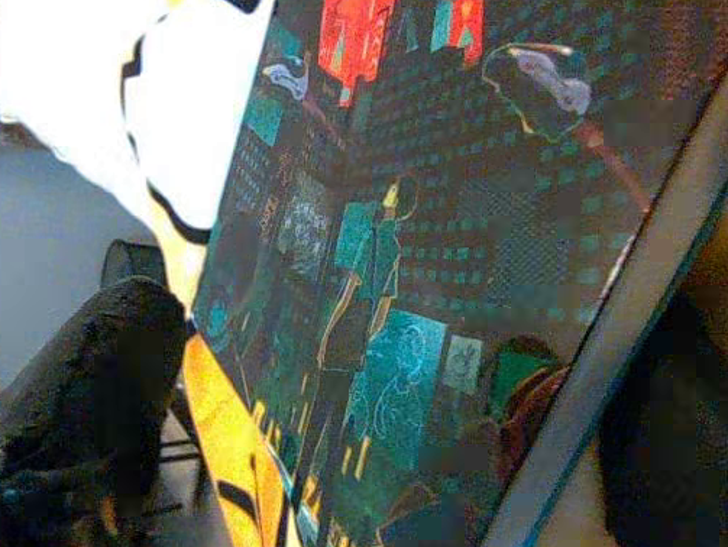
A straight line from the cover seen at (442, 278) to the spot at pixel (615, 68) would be 3 centimetres long.
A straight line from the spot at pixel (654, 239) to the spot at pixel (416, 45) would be 5 centimetres long.
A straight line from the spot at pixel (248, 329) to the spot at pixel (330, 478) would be 6 centimetres long.
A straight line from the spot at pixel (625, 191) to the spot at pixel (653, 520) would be 4 centimetres long.
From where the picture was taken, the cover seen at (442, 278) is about 8 centimetres away.
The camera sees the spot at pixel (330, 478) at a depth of 11 centimetres.
